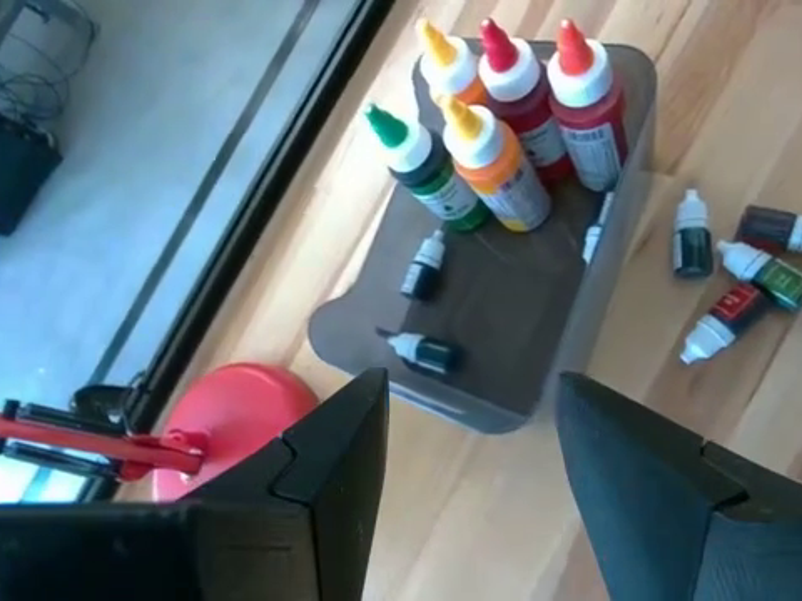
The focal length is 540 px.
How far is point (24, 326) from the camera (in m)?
2.132
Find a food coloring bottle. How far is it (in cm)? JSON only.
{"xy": [416, 152], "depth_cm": 28.0}
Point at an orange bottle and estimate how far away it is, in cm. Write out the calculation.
Location: (493, 167)
Edges: (466, 181), (516, 138)
Size in pixels = sqrt((516 - 466)**2 + (181 - 138)**2) = 66 px
True size ~ 3.3 cm
Distance = focal length * true size / size in pixels = 540 * 3.3 / 66 = 27.0 cm
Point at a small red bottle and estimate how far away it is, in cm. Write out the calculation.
Location: (587, 101)
Edges: (554, 116), (622, 91)
Size in pixels = sqrt((622 - 554)**2 + (116 - 91)**2) = 72 px
True size ~ 3.2 cm
Distance = focal length * true size / size in pixels = 540 * 3.2 / 72 = 24.0 cm
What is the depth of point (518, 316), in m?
0.330
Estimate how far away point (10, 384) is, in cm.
207.0
